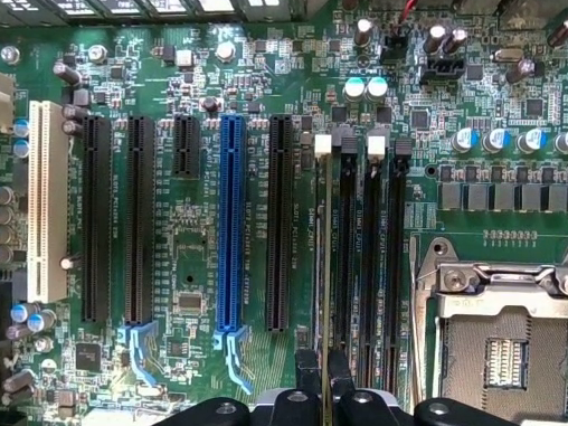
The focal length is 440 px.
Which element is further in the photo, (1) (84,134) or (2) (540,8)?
(1) (84,134)

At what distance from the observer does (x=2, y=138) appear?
0.662 ft

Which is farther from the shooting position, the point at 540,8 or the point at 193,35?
the point at 193,35

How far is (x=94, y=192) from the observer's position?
0.190 m

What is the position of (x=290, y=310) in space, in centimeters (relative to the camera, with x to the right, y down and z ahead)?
(0.3, 4.2, 18.7)

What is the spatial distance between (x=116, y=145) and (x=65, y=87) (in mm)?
36

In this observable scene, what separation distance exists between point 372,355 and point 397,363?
1.1 centimetres

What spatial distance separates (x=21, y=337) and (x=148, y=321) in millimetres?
57

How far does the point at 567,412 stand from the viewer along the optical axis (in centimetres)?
17.3

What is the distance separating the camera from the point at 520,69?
173 mm

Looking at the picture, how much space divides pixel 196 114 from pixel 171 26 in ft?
0.133

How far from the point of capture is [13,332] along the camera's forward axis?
188 millimetres

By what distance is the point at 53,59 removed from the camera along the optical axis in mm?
202

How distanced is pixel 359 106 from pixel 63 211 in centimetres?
13.7

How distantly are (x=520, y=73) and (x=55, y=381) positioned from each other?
239 millimetres

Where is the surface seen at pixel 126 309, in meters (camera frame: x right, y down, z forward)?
(-0.068, 0.042, 0.187)

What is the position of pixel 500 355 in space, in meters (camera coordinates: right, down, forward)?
(0.089, 0.058, 0.176)

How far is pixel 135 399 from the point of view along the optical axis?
193mm

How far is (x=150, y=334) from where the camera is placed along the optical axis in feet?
0.631

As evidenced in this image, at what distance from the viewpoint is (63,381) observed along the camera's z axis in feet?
0.645
